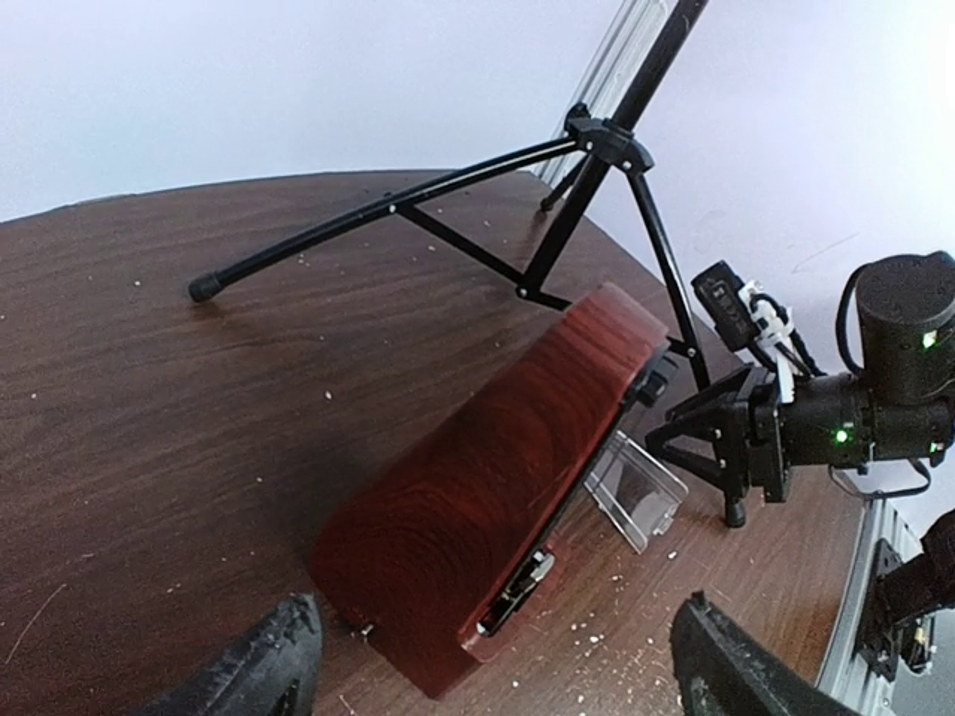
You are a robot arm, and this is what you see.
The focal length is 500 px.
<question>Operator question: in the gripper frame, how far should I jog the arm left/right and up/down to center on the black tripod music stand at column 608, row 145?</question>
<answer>You'd move 7.8 cm right and 9.7 cm up.</answer>
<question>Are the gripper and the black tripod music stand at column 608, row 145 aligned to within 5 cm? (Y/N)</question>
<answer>N.</answer>
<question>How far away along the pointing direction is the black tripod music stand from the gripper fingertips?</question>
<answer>About 30.9 cm, forward only.</answer>
